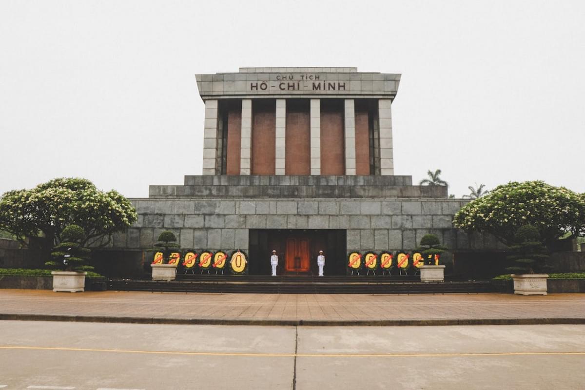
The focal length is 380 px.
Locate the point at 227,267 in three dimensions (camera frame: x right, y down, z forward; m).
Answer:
(-4.47, 5.01, 26.23)

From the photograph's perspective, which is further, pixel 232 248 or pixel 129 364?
pixel 232 248

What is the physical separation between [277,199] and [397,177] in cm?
1097

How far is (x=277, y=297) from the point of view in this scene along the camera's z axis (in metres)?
19.0

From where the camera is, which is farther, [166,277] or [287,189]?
[287,189]

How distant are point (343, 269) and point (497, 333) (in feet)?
59.2

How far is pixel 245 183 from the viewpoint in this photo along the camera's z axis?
3212cm

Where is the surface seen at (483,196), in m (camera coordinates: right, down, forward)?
(13.24, 0.12, 26.42)

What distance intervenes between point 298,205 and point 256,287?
8.62 metres

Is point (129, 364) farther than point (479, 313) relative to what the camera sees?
No

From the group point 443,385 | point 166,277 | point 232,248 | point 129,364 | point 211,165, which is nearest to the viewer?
point 443,385

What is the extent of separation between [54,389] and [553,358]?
335 inches

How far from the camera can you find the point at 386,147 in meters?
37.4

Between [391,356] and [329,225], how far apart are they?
67.4 feet

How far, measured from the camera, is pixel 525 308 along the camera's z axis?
558 inches

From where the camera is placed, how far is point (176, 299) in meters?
17.3

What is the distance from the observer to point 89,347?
8.09 m

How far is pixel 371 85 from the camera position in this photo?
1500 inches

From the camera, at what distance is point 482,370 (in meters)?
6.48

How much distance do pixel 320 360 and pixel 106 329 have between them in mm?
6342

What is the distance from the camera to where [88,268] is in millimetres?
20484

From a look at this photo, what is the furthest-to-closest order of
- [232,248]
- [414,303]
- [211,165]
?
1. [211,165]
2. [232,248]
3. [414,303]

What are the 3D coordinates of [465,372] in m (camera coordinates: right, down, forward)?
(2.91, 2.98, 6.42)
